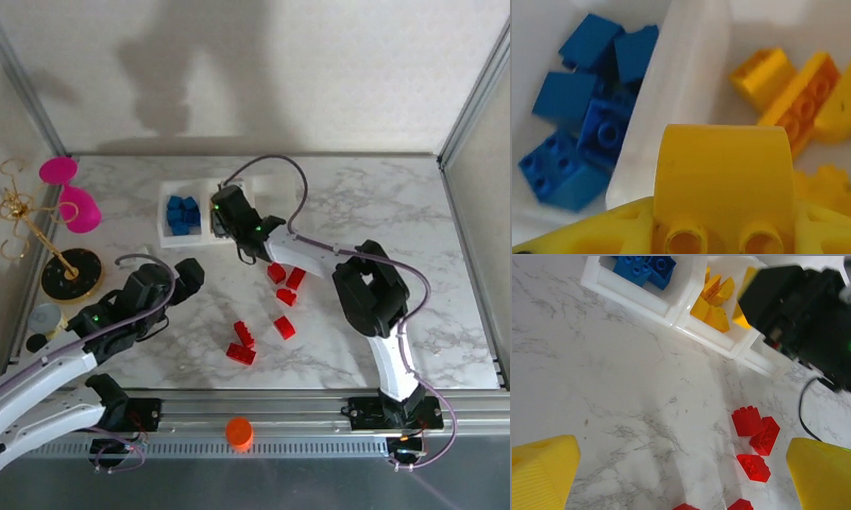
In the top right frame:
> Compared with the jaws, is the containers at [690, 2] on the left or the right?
left
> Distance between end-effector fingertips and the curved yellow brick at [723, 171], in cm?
around 2.1 centimeters
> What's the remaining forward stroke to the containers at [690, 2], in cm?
around 11.4 centimeters
